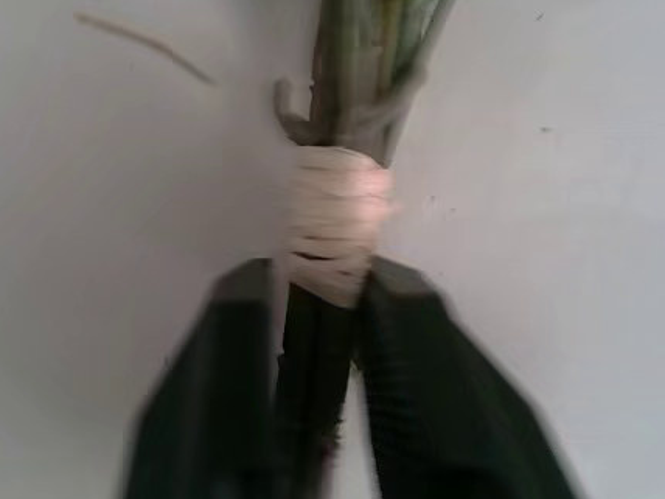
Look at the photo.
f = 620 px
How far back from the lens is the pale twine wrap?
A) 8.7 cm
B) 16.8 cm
A) 8.7 cm
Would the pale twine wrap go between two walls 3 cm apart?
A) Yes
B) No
A) Yes
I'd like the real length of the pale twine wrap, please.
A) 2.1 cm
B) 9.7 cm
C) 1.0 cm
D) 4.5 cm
A) 2.1 cm
